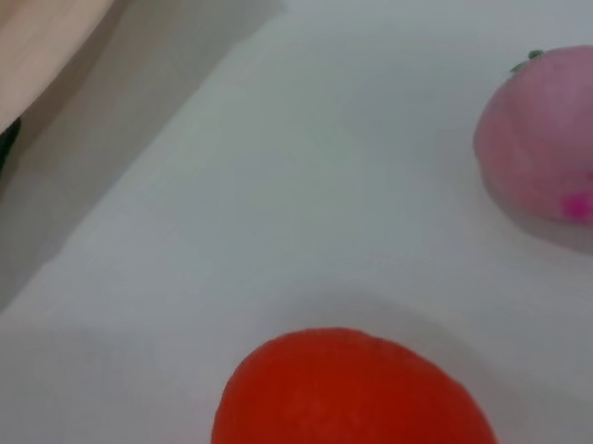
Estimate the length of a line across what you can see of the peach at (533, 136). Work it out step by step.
True span: about 5.7 cm
Endpoints: (533, 58), (533, 214)
Span in the image = 214 - 58 = 156 px
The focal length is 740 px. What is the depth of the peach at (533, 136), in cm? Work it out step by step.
Depth = focal length * true span / span in the image = 740 * 5.7 / 156 = 27.0 cm
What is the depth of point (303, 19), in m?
0.367
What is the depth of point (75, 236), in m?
0.321
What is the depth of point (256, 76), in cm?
35.2
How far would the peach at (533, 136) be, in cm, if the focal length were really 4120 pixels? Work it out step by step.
Depth = focal length * true span / span in the image = 4120 * 5.7 / 156 = 150.5 cm
